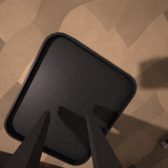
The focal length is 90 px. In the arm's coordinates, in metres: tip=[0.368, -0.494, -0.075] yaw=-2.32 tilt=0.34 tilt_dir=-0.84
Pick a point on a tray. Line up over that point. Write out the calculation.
Tray: pixel (68, 96)
Spot straight below the gripper: (68, 108)
Error right in the picture: about 0.000 m
Error up in the picture: about 0.019 m
Picture right, in the arm's axes = (cos(yaw), sin(yaw)) = (cos(-2.32), sin(-2.32)) = (-0.681, -0.732)
Picture up, in the arm's axes = (-sin(yaw), cos(yaw)) = (0.732, -0.681)
Move = error right * picture right + error up * picture up = 0.000 * (-0.681, -0.732) + 0.019 * (0.732, -0.681) = (0.014, -0.013) m
New position = tip + move = (0.368, -0.494) + (0.014, -0.013) = (0.382, -0.507) m
Distance to move = sqrt(0.014^2 + (-0.013)^2) = 0.019 m
Lined up to begin with (within 0.02 m)? 0.019 < 0.02, so yes
